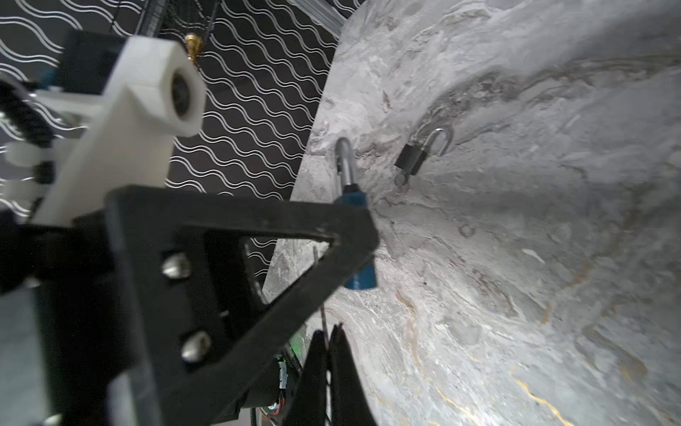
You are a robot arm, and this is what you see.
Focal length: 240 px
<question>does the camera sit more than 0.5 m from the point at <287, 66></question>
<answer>Yes</answer>
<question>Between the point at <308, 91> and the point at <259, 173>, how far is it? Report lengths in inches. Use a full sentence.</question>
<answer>Going straight from the point at <259, 173> to the point at <308, 91> covers 10 in.</answer>
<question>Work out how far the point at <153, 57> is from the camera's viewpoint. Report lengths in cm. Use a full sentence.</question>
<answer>The range from the camera to the point at <153, 57> is 10 cm.</answer>
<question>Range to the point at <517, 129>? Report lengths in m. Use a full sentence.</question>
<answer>The point at <517, 129> sits 0.20 m from the camera.</answer>
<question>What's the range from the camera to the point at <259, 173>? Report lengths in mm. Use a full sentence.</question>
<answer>The depth of the point at <259, 173> is 644 mm.</answer>
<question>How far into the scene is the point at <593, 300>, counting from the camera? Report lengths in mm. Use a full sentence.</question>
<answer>The point at <593, 300> is at a depth of 140 mm.</answer>
